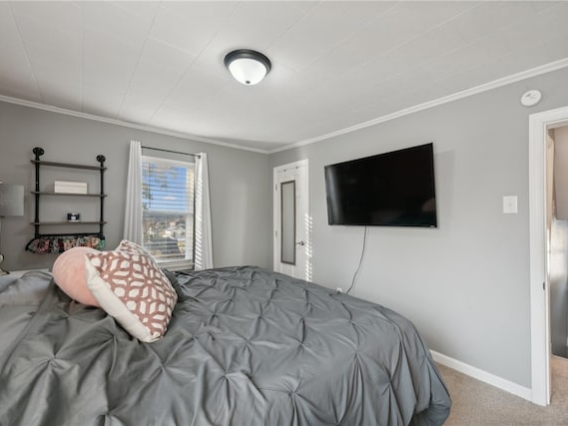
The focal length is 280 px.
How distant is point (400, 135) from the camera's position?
2.98m

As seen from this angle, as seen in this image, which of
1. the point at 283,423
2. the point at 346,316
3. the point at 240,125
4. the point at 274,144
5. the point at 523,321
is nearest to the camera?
the point at 283,423

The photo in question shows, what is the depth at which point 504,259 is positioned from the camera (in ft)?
7.44

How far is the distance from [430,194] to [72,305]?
2.78m

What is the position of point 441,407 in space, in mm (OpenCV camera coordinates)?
(943, 1163, 1657)

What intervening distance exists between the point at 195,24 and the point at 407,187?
2.26 meters

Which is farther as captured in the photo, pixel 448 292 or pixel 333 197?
pixel 333 197

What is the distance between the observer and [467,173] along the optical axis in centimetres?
247

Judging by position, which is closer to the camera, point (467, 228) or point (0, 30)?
point (0, 30)

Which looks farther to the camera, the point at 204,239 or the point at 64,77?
the point at 204,239

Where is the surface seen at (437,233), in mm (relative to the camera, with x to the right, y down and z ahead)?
(1488, 202, 2681)

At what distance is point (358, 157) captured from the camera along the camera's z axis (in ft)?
11.1

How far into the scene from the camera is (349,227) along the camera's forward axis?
3.49m

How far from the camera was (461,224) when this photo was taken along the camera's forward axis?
2.52 meters

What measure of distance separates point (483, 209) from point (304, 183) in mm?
2267

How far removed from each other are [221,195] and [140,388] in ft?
11.3

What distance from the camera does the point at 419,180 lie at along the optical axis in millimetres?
2680

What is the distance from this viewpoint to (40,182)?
9.42 ft

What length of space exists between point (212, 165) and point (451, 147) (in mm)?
3044

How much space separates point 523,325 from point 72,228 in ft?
14.3

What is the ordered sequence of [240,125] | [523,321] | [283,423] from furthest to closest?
1. [240,125]
2. [523,321]
3. [283,423]

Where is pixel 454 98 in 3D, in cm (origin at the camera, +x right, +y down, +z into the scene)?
(157, -105, 254)

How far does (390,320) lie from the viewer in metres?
1.63
